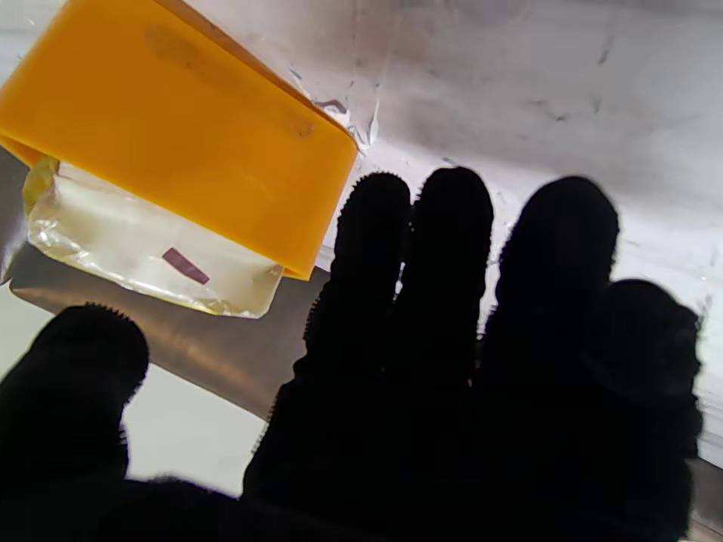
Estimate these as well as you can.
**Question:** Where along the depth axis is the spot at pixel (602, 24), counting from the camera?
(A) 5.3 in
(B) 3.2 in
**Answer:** B

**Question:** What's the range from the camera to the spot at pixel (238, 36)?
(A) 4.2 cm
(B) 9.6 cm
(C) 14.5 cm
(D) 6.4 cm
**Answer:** C

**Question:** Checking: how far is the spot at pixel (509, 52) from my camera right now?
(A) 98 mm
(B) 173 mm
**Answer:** A

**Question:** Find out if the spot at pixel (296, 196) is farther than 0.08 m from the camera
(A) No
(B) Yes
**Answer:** B

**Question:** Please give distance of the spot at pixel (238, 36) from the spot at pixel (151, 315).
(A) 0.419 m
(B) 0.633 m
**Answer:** A

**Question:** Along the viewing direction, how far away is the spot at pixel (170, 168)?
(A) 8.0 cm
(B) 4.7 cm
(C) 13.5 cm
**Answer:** C

